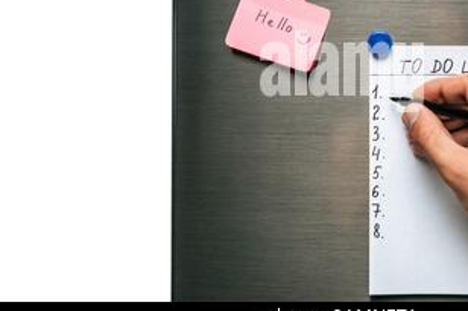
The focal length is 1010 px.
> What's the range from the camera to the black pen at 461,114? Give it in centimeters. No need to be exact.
81
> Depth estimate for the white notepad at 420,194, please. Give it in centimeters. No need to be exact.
83
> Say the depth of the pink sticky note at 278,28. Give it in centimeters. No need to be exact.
83
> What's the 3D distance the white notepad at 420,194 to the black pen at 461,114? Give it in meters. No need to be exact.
0.08
